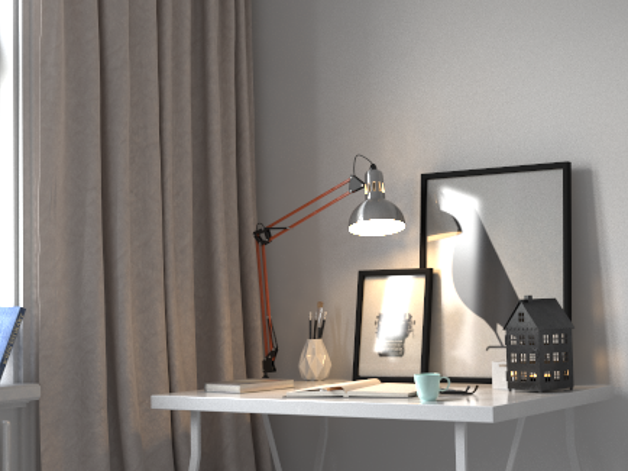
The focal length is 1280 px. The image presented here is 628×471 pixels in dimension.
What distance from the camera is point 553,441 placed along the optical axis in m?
3.58

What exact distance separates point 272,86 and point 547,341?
1330mm

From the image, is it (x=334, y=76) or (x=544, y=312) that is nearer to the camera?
(x=544, y=312)

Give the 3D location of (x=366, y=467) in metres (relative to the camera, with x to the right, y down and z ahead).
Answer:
(0.16, 0.71, 3.98)

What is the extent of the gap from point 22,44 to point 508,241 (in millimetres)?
1467

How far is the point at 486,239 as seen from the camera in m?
3.66

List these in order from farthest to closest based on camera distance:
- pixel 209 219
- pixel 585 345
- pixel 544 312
pixel 209 219 → pixel 585 345 → pixel 544 312

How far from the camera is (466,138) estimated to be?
3774 millimetres

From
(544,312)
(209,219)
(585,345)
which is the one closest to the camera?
(544,312)

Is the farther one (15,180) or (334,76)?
(334,76)

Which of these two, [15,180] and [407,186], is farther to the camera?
[407,186]

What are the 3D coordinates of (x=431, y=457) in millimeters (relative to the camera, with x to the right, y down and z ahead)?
(352, 658, 3828)

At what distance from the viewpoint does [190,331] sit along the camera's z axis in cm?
394

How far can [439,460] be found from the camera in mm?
3814

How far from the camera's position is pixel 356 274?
13.2ft

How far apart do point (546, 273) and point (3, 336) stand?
1471 millimetres

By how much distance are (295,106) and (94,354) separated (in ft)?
3.52

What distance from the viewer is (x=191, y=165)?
3.99 m

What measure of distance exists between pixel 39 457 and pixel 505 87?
1.67 metres

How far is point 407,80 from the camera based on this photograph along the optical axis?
12.8ft

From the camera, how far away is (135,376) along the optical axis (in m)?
3.71

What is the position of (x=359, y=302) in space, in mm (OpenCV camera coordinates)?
(139, 200, 3875)

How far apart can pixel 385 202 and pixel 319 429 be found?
85 cm
